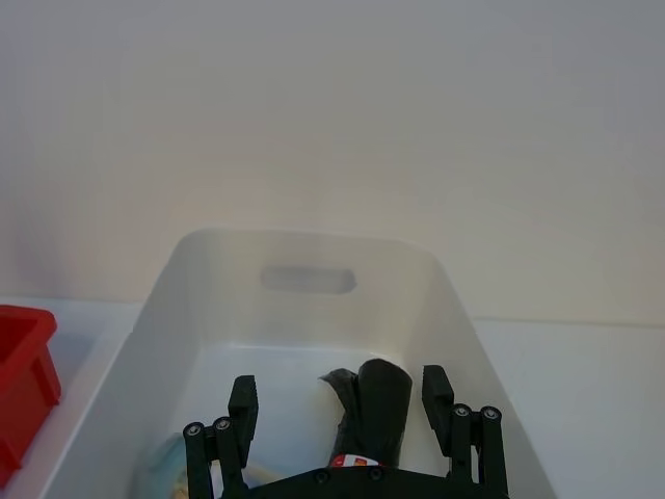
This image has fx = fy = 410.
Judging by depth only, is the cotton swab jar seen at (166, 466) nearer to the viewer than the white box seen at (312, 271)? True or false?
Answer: true
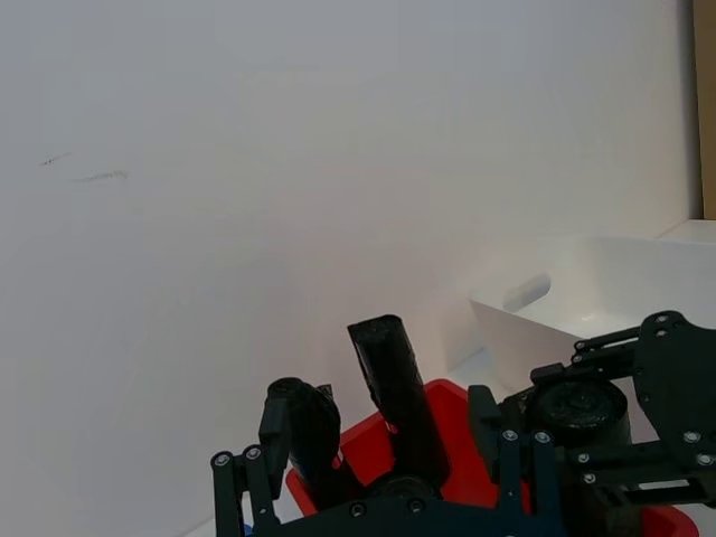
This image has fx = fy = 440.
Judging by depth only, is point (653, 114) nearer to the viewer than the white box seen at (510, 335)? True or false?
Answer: false
